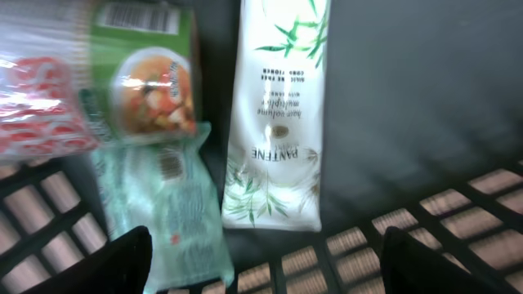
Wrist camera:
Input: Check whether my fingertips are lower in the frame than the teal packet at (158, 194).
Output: yes
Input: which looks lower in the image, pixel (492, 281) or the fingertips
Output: pixel (492, 281)
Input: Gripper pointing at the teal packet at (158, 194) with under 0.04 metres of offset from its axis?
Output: no
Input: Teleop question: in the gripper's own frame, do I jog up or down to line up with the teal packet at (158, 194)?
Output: down
